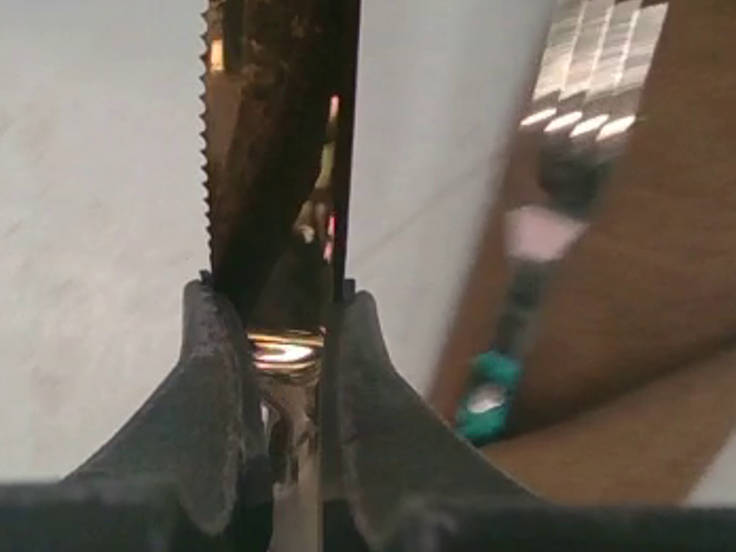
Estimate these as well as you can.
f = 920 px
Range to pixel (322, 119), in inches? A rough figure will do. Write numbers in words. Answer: five inches
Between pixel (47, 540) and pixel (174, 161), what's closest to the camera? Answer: pixel (47, 540)
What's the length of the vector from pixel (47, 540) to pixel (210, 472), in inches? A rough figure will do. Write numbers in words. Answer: two inches
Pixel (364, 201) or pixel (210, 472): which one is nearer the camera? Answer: pixel (210, 472)
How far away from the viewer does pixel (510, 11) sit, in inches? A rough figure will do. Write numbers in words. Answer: ten inches
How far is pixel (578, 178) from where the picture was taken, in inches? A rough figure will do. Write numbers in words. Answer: ten inches
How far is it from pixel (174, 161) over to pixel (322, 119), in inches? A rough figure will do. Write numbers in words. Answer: seven inches
